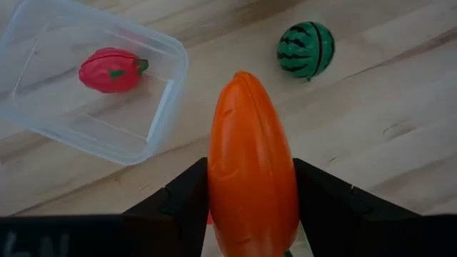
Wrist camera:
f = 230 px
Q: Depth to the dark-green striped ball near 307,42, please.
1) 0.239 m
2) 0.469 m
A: 1)
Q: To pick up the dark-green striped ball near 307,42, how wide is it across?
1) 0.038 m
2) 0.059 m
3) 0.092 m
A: 2)
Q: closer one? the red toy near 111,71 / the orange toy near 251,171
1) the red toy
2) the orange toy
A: 2)
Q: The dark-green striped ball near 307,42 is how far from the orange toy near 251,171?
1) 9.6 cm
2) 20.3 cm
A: 2)
